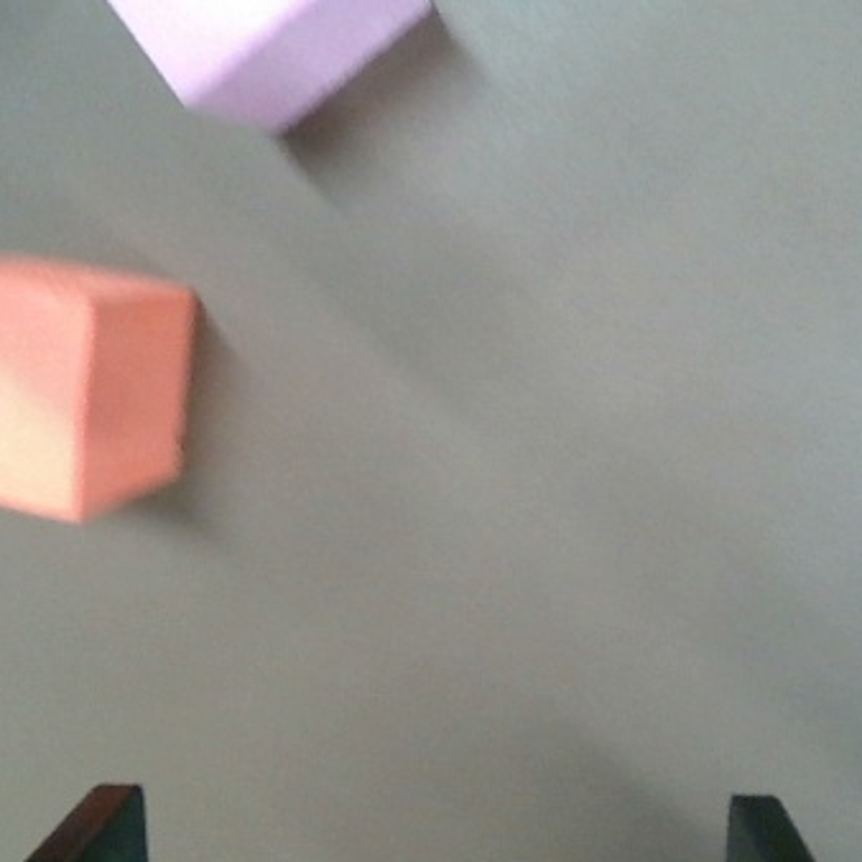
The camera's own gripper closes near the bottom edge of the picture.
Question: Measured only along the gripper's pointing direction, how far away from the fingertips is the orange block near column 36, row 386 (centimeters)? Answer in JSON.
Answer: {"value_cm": 10.8}

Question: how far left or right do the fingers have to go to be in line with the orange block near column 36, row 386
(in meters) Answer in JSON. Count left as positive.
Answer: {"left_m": 0.115}

